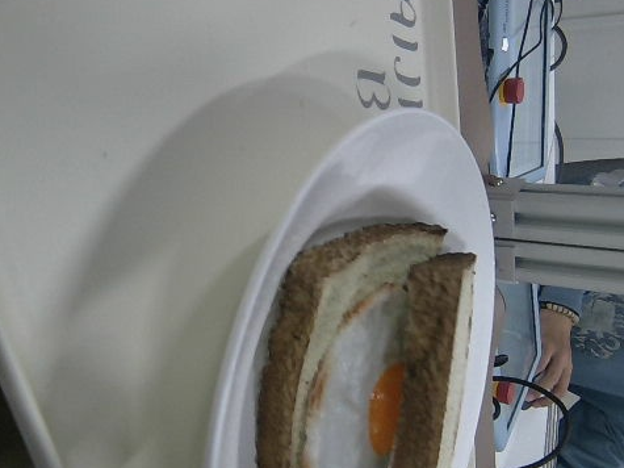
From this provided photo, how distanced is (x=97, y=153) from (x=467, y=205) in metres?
0.193

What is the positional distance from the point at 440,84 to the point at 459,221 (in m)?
0.084

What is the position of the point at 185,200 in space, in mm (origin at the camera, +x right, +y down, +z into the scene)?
(-38, -10, 183)

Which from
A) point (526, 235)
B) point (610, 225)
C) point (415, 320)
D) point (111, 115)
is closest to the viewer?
point (111, 115)

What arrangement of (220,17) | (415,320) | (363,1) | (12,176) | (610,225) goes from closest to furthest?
(12,176) < (220,17) < (415,320) < (363,1) < (610,225)

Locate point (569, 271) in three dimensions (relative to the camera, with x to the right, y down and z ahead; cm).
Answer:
(16.6, 2.4, 40.1)

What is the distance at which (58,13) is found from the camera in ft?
0.465

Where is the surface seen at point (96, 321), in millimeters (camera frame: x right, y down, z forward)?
(-56, 23, 158)

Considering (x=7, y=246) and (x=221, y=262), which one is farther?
(x=221, y=262)

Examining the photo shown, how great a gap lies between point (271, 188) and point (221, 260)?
36mm

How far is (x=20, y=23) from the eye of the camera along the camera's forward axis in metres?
0.134

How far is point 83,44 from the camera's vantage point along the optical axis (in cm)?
14.8

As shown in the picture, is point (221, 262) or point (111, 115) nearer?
point (111, 115)

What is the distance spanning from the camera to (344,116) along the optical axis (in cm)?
26.0

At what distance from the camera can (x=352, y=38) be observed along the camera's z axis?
0.260 metres

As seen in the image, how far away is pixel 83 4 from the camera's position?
147 millimetres

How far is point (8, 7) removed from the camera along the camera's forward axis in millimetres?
131

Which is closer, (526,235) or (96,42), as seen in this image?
(96,42)

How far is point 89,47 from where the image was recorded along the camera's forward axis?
0.150m

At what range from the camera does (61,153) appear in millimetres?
145

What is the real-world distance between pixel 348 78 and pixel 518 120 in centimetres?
55.0

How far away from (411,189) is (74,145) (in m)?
0.155

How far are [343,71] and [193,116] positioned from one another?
9.3 centimetres
